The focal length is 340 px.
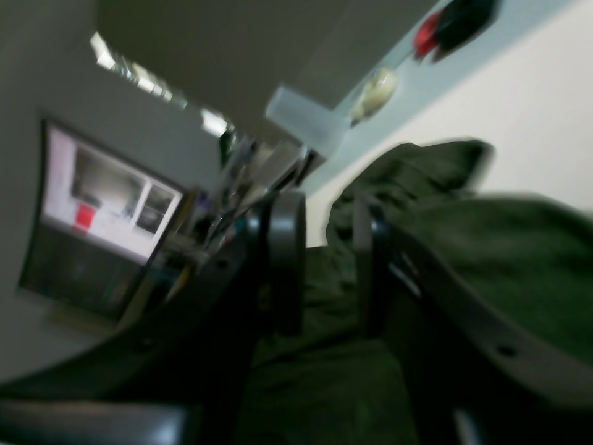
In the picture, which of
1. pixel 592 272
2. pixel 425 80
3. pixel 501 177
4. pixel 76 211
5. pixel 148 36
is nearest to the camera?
pixel 592 272

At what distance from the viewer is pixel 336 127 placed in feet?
1.923

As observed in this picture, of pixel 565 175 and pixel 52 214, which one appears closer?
pixel 565 175

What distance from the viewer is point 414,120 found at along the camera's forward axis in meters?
0.420

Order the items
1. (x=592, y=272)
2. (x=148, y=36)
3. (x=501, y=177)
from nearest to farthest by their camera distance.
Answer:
(x=592, y=272)
(x=501, y=177)
(x=148, y=36)

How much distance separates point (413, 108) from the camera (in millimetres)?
433

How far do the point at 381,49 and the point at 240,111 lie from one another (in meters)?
0.295

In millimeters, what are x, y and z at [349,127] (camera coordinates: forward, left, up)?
(577, -93, 163)

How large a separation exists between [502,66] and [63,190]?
955mm

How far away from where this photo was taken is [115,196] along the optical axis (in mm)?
868

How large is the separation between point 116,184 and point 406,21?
71.5 centimetres

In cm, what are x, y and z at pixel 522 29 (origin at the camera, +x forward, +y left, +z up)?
(32.2, -22.9, 19.6)

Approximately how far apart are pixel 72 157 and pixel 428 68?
77.1cm

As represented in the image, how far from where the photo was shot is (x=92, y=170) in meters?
0.822

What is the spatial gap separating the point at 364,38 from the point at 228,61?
242 millimetres

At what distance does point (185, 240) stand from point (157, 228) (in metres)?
0.185

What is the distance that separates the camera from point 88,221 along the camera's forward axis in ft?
3.109

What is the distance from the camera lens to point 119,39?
2.071 ft

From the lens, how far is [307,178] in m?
0.634

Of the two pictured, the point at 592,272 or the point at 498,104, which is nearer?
the point at 592,272

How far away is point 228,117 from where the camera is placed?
70.5 centimetres

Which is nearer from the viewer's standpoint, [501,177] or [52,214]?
[501,177]

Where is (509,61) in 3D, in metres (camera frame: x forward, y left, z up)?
(0.322, -0.215, 0.163)
